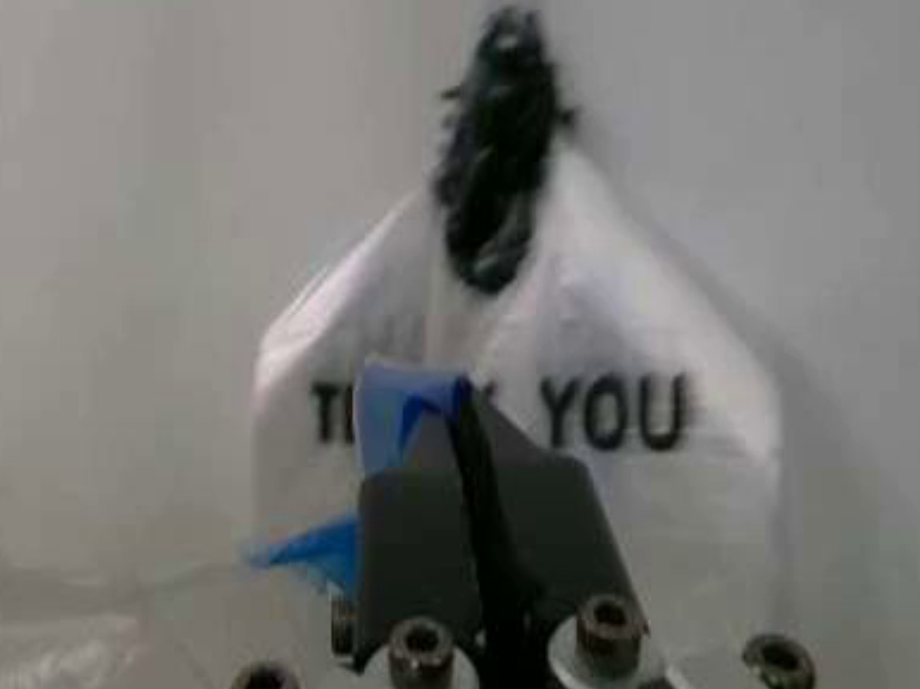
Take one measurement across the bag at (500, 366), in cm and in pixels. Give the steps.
Real size ~ 30.2 cm
Edges: (288, 308), (777, 442)
Size in the image = sqrt((777 - 288)**2 + (442 - 308)**2) = 507 px
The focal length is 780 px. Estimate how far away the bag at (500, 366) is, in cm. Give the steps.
Distance = focal length * real size / size in the image = 780 * 30.2 / 507 = 46.5 cm
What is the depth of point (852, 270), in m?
0.405
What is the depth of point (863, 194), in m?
0.403
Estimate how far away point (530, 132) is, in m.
0.451
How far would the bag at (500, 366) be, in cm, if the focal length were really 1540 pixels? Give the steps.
Distance = focal length * real size / size in the image = 1540 * 30.2 / 507 = 91.7 cm
